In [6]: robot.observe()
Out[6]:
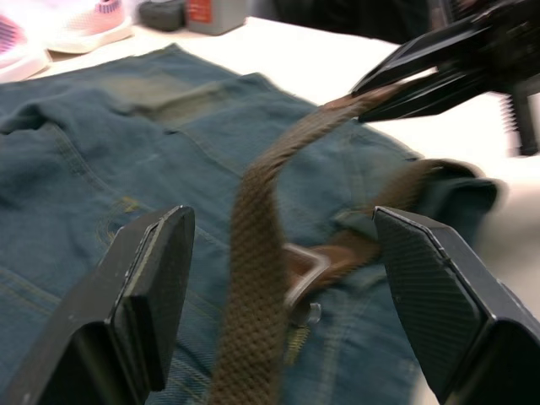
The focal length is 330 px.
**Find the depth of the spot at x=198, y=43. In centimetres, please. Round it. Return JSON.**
{"estimate_cm": 57}

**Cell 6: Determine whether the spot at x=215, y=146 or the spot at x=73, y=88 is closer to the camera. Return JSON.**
{"estimate": "spot at x=215, y=146"}

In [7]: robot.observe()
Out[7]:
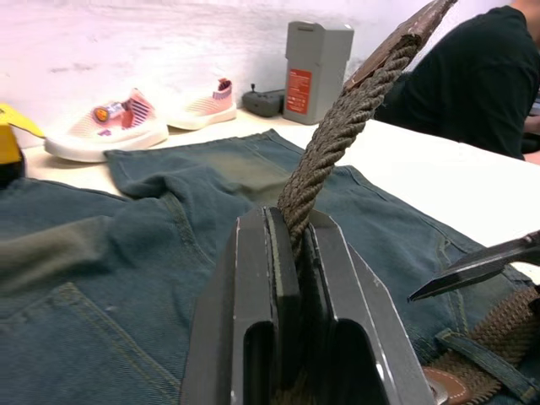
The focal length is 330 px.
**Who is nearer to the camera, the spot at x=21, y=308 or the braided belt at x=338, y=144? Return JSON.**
{"estimate": "braided belt at x=338, y=144"}

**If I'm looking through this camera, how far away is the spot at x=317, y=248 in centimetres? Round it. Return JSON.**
{"estimate_cm": 7}

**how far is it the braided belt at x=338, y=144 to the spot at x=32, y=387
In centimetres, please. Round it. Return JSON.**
{"estimate_cm": 21}

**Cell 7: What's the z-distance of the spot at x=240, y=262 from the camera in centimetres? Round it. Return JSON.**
{"estimate_cm": 7}

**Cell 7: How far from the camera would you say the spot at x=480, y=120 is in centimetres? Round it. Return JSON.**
{"estimate_cm": 81}

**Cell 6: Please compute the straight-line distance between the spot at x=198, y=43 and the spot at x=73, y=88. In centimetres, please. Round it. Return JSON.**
{"estimate_cm": 25}

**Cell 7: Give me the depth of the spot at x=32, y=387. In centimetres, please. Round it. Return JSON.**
{"estimate_cm": 18}

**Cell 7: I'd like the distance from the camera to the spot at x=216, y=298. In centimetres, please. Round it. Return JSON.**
{"estimate_cm": 6}

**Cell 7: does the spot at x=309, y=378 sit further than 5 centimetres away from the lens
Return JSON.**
{"estimate": true}

